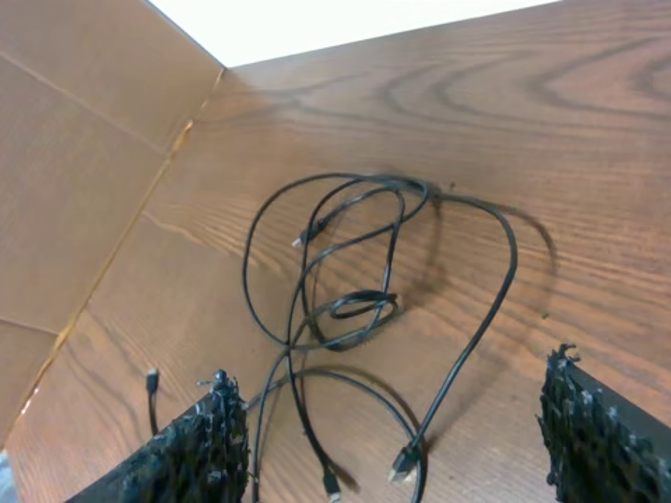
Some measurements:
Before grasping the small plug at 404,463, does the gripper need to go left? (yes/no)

No.

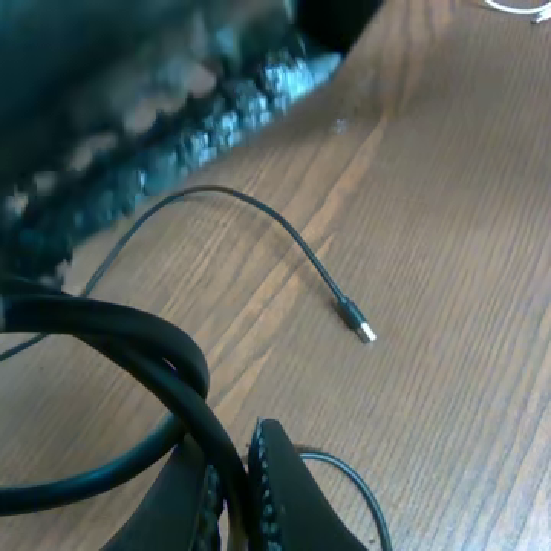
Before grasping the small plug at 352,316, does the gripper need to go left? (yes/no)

No.

